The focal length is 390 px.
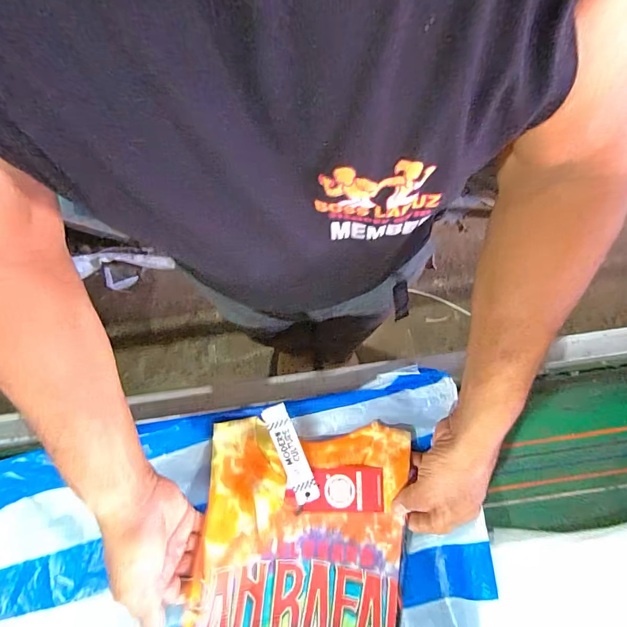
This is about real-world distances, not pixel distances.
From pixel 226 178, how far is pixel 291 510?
358 mm

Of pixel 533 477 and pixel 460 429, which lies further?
pixel 533 477

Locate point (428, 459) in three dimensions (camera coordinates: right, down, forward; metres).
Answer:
(0.114, 0.145, 0.366)

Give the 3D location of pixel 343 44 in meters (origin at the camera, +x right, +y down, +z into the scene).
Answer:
(0.013, -0.109, 0.166)

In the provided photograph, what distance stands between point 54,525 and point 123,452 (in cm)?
18.0

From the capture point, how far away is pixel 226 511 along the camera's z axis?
41.6 cm

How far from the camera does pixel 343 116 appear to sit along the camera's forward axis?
0.195 meters

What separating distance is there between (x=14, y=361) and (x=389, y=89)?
0.333m

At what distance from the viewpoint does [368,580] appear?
40.3 centimetres

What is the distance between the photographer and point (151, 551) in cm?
32.4

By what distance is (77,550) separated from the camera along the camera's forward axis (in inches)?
16.77

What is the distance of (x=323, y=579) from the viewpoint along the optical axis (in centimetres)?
40.3

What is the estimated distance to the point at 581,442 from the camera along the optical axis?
0.452 meters

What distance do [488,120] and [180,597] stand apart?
0.472 meters

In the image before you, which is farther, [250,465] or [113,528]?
[250,465]

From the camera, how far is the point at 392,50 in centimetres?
16.9

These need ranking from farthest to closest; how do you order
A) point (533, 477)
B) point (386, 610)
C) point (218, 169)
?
1. point (533, 477)
2. point (386, 610)
3. point (218, 169)

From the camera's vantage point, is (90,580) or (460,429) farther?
(90,580)

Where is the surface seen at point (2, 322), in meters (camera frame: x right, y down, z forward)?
(-0.242, 0.009, 0.310)

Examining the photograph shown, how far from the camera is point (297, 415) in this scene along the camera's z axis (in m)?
0.442

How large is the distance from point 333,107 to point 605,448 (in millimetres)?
504

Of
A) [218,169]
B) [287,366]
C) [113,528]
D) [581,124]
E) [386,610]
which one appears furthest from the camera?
[287,366]

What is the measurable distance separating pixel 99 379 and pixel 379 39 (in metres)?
0.335
